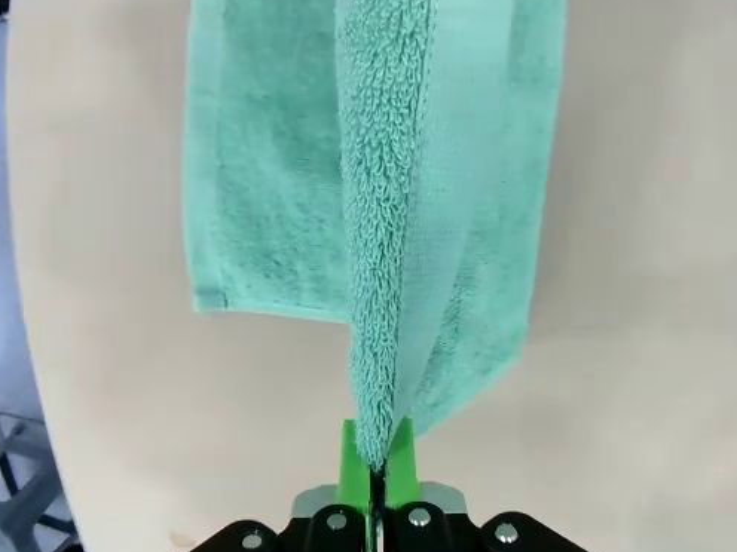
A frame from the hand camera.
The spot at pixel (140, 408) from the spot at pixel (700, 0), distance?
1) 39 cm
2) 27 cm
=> 1)
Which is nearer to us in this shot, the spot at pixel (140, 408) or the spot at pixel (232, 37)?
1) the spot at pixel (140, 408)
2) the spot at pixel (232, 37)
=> 2)
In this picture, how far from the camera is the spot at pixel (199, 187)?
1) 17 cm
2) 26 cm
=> 2)
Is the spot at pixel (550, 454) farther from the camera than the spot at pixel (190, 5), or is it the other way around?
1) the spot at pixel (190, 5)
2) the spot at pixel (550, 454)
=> 2)
